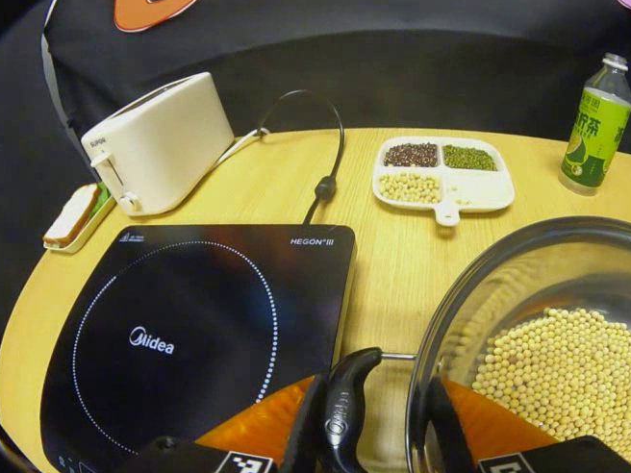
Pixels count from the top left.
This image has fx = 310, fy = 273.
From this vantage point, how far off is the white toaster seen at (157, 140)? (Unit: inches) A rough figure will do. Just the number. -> 13
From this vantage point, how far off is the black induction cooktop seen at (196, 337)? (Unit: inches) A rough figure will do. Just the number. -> 7
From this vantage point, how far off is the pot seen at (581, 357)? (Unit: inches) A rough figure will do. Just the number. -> 5
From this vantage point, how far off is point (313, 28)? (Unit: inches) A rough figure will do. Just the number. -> 16
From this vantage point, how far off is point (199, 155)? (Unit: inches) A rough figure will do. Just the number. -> 16
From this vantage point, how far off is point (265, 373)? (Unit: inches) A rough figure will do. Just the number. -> 6
